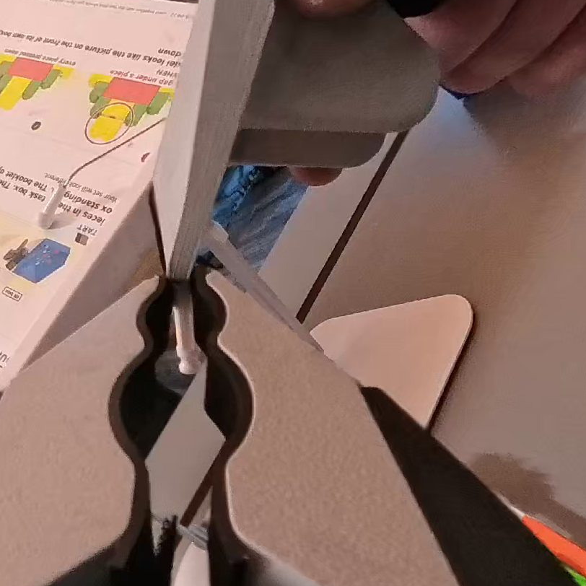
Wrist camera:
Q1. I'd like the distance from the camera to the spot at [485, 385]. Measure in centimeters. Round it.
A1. About 29 cm.

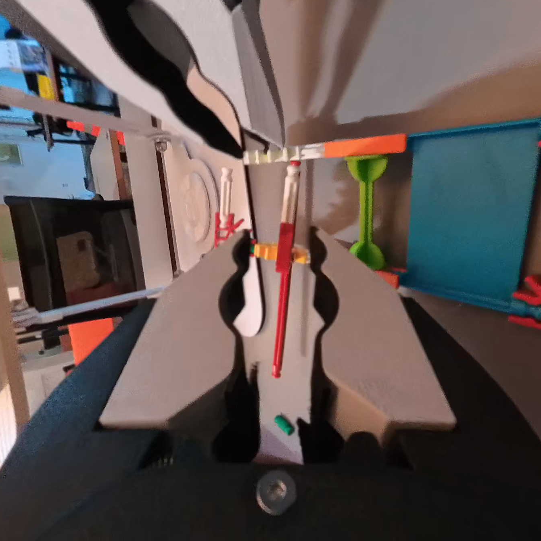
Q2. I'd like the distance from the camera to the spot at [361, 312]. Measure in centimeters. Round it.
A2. About 9 cm.

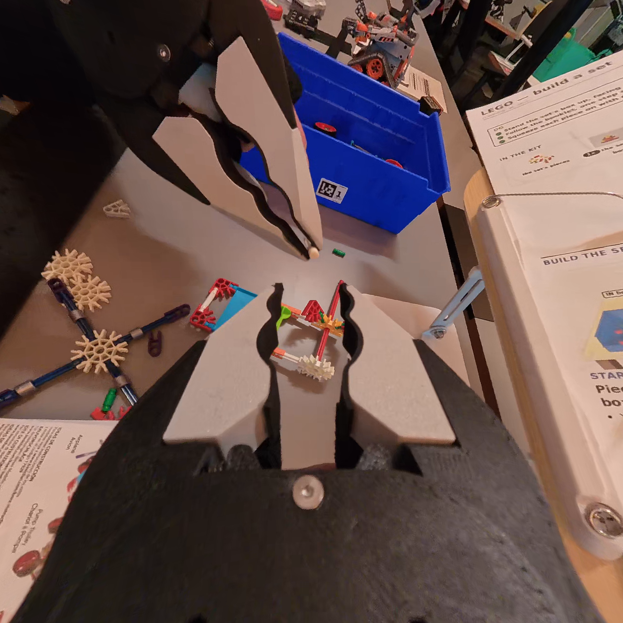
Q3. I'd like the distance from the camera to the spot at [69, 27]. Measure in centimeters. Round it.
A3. About 11 cm.

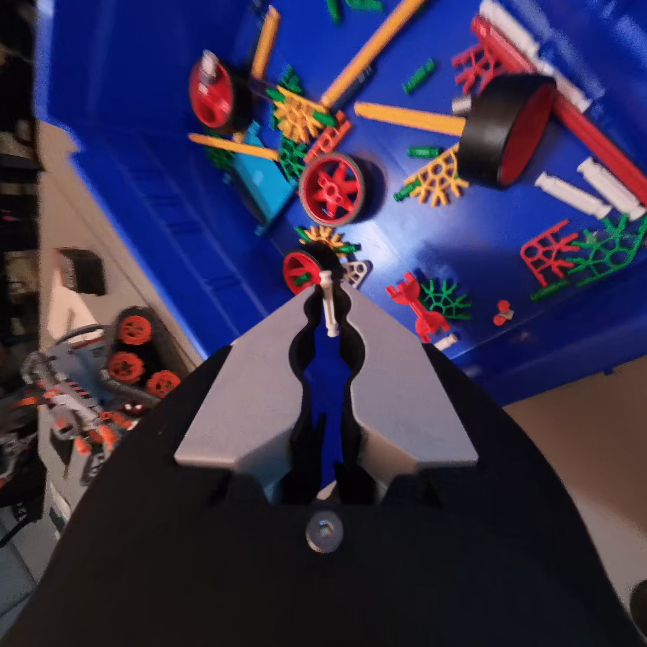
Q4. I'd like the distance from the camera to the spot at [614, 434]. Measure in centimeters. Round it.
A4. About 17 cm.

